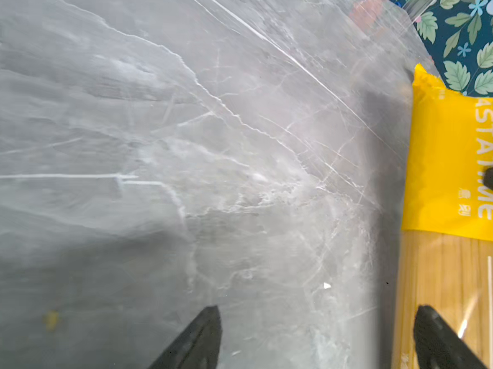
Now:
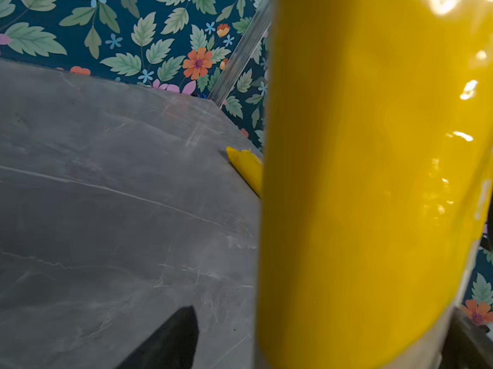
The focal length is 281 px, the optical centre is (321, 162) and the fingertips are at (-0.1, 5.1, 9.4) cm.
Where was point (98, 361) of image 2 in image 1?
[250, 241]
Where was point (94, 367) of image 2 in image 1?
[244, 245]
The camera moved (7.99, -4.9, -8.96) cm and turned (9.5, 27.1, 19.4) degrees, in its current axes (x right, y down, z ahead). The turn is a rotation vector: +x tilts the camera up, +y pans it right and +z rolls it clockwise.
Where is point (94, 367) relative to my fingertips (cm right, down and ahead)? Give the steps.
Same point in image 1: (244, 245)
Lens distortion: small, but non-square pixels can throw off triangulation
Estimated depth ~ 22.6 cm
Right of the camera ~ -18.2 cm
Down from the camera ~ 15.5 cm
From the fingertips = (right, down, depth) - fingertips = (-18.2, 15.5, 22.6) - (-0.1, 5.1, 9.4) = (-18.1, 10.4, 13.2) cm
Between the fingers? no
